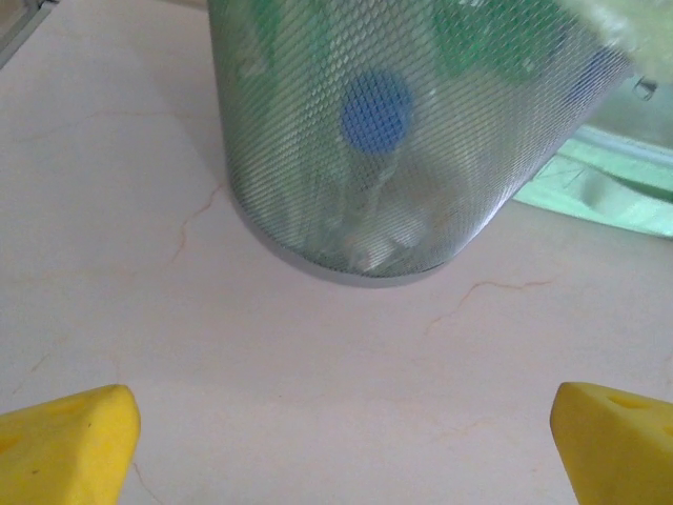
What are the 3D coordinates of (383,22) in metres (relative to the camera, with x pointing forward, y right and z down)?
(0.133, 0.015, -0.074)

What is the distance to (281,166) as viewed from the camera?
0.216 metres

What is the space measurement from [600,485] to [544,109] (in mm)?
131

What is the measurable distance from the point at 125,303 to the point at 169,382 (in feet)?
0.194

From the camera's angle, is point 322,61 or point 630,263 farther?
point 630,263

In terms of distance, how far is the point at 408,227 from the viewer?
0.767ft

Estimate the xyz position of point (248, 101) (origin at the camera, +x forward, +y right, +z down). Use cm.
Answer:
(20.4, -4.4, -7.5)

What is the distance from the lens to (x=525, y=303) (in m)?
0.320

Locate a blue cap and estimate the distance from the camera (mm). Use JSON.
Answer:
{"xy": [378, 110], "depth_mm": 165}

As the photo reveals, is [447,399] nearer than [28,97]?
Yes

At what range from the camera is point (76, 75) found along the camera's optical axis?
0.355 metres

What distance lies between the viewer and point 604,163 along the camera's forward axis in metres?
0.325

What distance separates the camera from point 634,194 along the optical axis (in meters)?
0.330

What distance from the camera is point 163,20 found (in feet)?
1.385

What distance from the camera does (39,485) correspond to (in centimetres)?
6.5

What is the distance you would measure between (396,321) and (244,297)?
106mm

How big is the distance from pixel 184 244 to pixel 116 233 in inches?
1.82

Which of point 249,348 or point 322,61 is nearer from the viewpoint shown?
point 322,61
